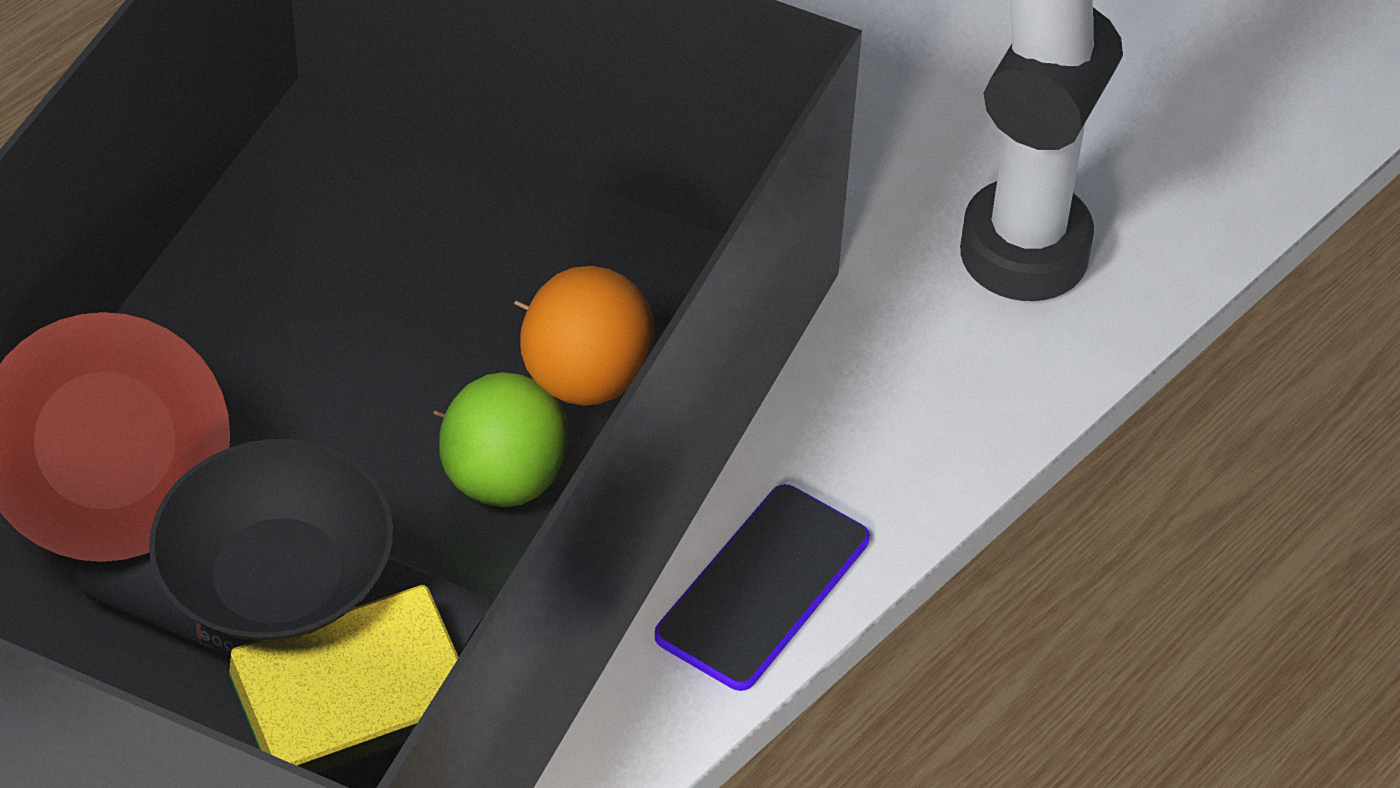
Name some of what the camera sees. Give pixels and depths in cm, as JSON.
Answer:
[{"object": "bowl", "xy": [271, 539], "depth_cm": 181.0}, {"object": "sponge", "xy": [345, 683], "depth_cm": 175.7}]

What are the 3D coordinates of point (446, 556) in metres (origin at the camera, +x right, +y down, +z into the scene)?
(-0.152, 0.097, 1.953)

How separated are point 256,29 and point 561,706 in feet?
1.74

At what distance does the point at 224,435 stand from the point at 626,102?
37.5cm

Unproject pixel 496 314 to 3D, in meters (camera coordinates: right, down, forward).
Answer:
(-0.129, -0.050, 2.074)

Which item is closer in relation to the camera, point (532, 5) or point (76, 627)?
point (76, 627)

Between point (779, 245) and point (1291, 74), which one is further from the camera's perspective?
point (1291, 74)

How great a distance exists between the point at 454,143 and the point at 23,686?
0.62m

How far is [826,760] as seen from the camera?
9.648ft

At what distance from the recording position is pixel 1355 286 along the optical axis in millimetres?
3318

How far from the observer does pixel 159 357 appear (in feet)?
6.11

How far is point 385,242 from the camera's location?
6.920 ft

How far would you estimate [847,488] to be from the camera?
6.558 feet

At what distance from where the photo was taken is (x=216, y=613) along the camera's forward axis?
177.1 centimetres

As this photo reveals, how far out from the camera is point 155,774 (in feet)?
5.47

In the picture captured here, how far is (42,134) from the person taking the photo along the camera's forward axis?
74.27 inches

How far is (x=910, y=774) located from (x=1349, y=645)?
1.447 ft

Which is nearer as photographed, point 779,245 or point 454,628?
point 454,628
